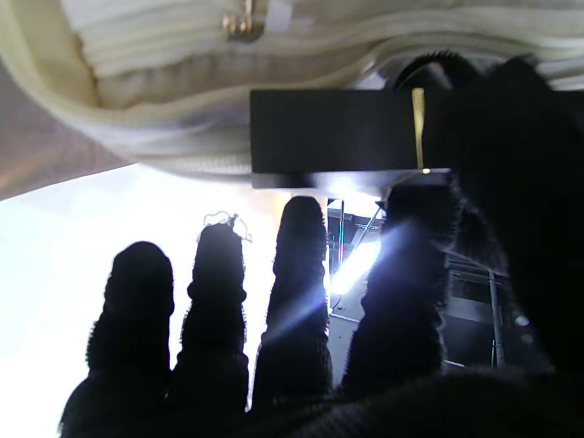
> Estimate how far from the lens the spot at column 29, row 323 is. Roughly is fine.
Around 16 inches.
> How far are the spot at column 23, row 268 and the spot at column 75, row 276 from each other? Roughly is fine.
Around 3 inches.
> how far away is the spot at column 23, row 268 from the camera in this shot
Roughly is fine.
Around 15 inches.
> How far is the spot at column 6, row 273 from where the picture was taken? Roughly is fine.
Around 15 inches.
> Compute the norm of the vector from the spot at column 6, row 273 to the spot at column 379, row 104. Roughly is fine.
Around 18 inches.
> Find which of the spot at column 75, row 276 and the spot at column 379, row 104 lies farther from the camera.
The spot at column 75, row 276.
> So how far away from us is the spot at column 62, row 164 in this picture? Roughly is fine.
Around 17 inches.
